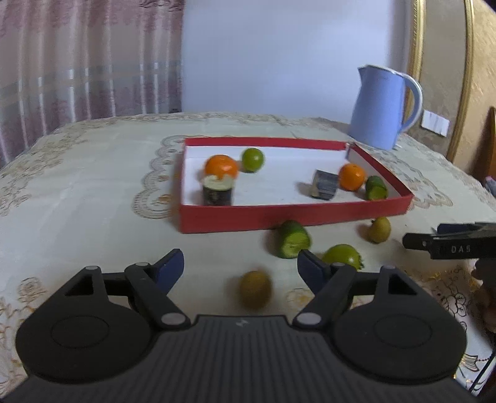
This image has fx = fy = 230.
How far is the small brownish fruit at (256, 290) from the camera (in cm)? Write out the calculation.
Physical size ≈ 2.5 cm
Endpoints: (237, 290), (272, 290)
Apparent size = 272 - 237 = 35 px
Distance = focal length · physical size / apparent size = 230 · 2.5 / 35 = 16.4 cm
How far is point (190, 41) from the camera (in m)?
1.06
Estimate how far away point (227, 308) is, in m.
0.15
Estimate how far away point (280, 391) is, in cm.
3.5
